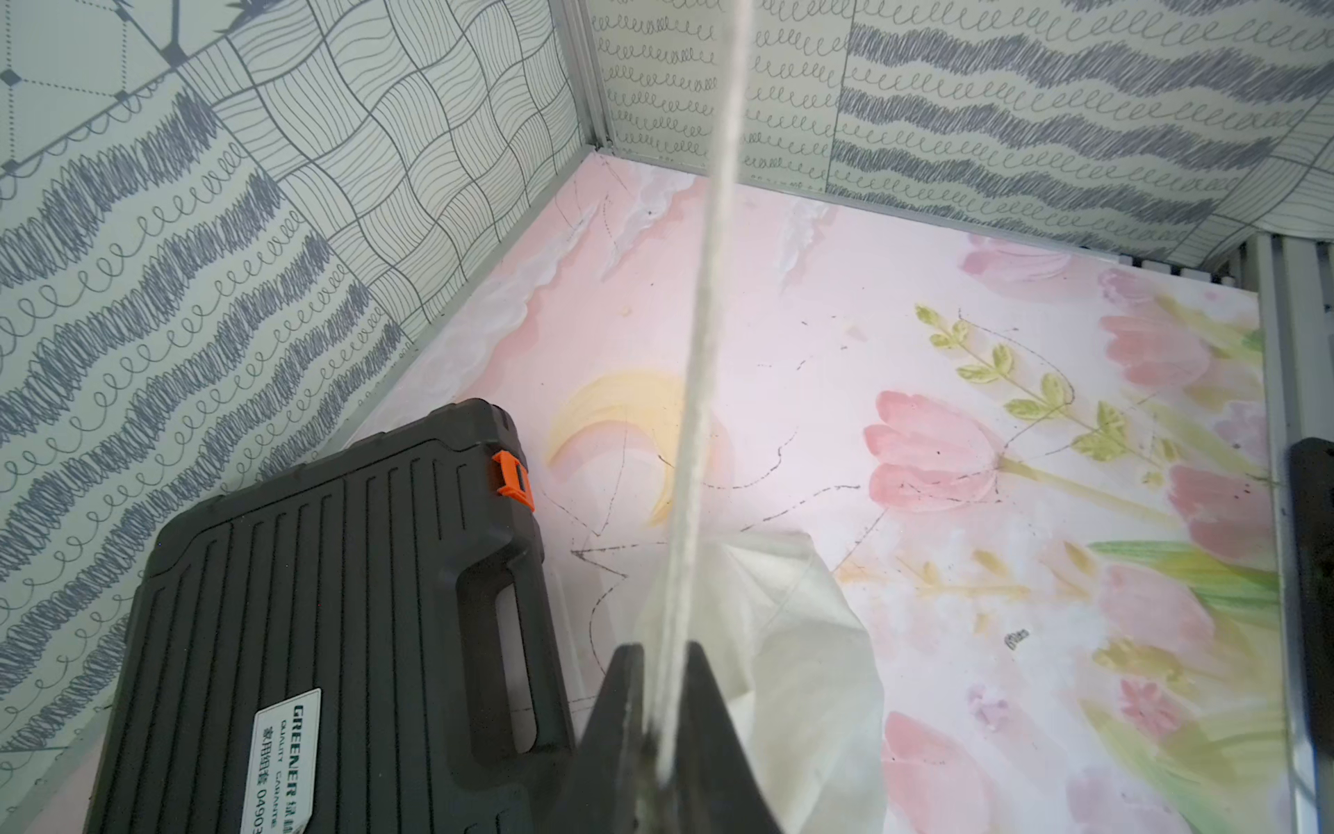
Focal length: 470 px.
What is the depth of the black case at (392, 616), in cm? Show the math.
Physical span: about 28.9 cm
Edge pixels: (132, 616), (549, 616)
Span in the image = 549 - 132 = 417 px
Distance = focal length * physical span / span in the image = 470 * 28.9 / 417 = 32.6 cm
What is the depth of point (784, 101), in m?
0.549
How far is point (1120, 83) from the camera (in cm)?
40.2
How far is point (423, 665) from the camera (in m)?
0.280
